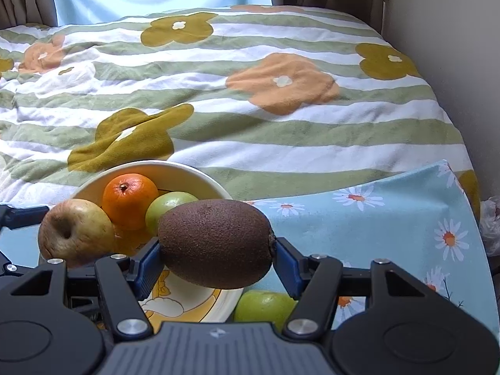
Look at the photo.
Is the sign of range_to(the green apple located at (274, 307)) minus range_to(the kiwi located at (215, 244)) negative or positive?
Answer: positive
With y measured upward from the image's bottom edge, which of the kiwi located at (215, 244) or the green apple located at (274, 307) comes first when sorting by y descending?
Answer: the kiwi
